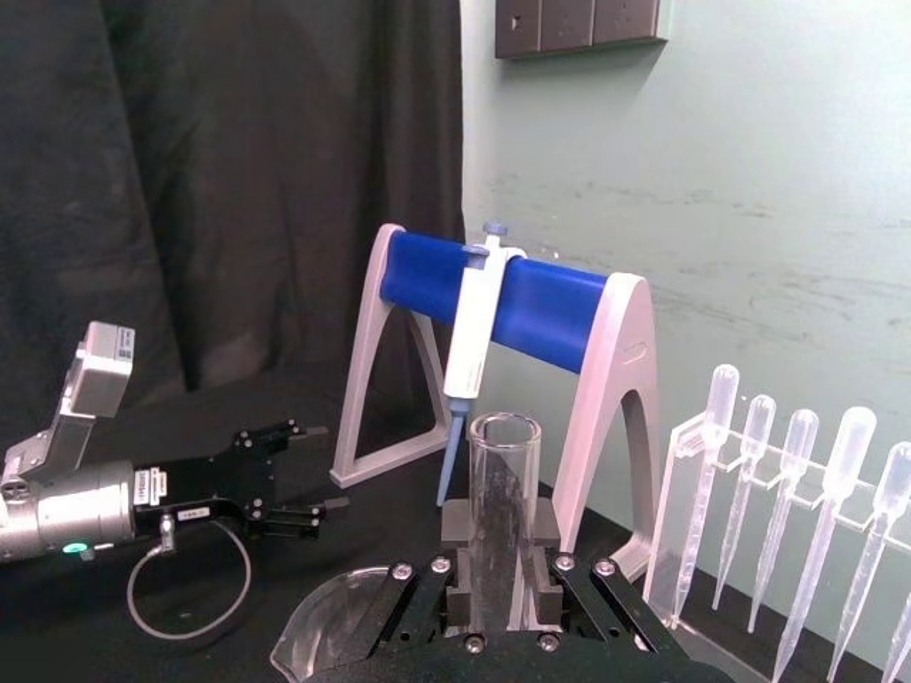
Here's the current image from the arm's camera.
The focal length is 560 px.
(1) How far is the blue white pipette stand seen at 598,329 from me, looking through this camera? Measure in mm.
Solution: 368
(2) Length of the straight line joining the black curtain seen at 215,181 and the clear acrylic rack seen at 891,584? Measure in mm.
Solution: 990
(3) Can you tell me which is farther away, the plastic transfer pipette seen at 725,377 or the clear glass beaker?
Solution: plastic transfer pipette
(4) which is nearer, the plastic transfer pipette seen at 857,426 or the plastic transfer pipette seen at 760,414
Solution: plastic transfer pipette seen at 857,426
